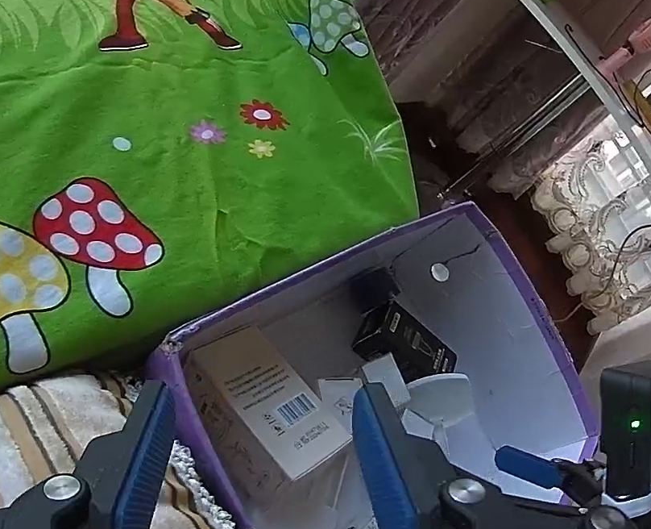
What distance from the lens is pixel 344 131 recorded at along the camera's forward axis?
35.0 cm

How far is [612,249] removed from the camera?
1497 millimetres

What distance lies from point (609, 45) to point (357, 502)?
148.3 centimetres

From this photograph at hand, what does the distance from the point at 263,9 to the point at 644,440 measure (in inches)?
15.35

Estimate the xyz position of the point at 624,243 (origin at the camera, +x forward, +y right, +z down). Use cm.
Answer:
(143.4, 99.9, -6.8)

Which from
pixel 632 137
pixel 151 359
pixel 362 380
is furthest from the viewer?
pixel 632 137

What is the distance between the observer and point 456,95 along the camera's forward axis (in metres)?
1.650

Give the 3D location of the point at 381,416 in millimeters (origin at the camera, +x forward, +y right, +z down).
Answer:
(104, 13, 33)

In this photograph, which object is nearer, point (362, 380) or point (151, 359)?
point (151, 359)

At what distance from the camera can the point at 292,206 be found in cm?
29.3

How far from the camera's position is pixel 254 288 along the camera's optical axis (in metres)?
0.256

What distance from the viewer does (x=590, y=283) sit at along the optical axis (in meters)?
1.575

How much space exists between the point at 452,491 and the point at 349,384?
26.3cm

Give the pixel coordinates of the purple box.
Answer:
(552,319)

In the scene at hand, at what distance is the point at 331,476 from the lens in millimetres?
324

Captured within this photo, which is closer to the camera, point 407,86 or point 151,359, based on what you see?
point 151,359

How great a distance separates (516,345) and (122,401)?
0.344 metres

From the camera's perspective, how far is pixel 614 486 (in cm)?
19.2
